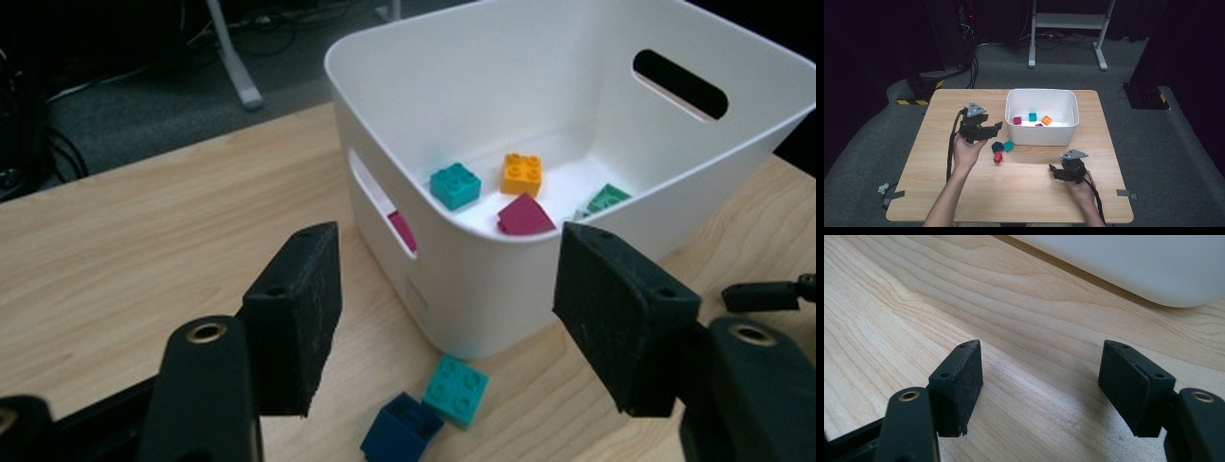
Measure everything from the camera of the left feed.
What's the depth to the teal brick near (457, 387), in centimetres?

25.2 cm

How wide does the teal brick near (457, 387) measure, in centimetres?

3.3 cm

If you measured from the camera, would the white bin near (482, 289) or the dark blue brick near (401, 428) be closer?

The white bin

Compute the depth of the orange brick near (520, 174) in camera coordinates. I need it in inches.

14.1 in

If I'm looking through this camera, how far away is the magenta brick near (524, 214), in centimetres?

32.4 cm

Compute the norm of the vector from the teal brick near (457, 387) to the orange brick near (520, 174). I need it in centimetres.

19.2 cm

